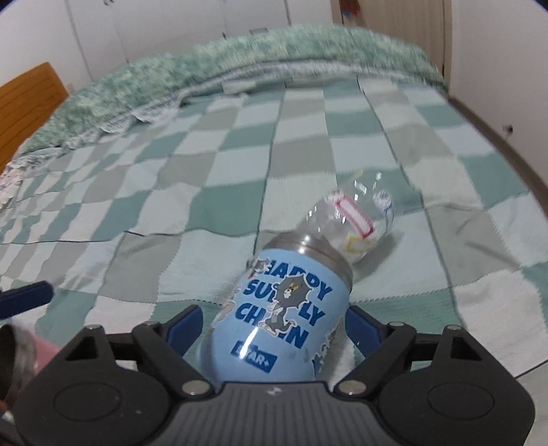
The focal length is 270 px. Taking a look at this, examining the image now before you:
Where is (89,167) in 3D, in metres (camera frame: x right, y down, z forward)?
(-0.484, -0.157, 0.570)

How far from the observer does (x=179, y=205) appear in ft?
1.150

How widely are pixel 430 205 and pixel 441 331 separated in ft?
0.481

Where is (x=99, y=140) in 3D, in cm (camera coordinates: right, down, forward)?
(-55.6, -27.6, 69.3)

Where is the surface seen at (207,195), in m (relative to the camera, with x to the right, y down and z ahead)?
(-0.093, -0.039, 0.362)

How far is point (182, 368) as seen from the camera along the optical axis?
62mm

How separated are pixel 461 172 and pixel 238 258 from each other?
311 millimetres

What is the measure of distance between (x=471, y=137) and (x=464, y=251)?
0.267 m

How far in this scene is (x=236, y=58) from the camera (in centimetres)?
67.8

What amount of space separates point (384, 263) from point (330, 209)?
3.02 inches

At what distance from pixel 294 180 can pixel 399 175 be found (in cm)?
14.1

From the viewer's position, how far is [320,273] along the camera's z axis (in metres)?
0.159

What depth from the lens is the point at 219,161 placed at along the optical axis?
0.429 metres

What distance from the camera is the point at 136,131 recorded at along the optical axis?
0.663 meters

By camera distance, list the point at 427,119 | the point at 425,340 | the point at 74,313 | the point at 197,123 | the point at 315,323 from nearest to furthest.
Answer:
the point at 425,340 → the point at 315,323 → the point at 74,313 → the point at 427,119 → the point at 197,123

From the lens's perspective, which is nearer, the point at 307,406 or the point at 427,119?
the point at 307,406

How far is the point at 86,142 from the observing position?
2.327 ft

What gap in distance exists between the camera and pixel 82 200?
1.458 ft

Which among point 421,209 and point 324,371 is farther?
point 421,209

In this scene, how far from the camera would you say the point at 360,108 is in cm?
48.4

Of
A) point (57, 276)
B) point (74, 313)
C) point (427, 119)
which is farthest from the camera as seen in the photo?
point (427, 119)

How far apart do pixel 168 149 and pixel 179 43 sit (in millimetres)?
1638

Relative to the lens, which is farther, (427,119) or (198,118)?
(198,118)
